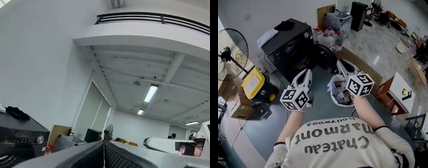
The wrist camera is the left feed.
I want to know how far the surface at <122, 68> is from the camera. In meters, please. 2.579 meters
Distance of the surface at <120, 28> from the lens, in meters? 1.504 meters
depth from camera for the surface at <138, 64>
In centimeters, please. 221.1 centimeters
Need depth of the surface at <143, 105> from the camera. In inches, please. 175.8 inches
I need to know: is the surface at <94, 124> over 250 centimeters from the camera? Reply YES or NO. YES
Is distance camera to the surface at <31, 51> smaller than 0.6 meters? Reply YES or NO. NO
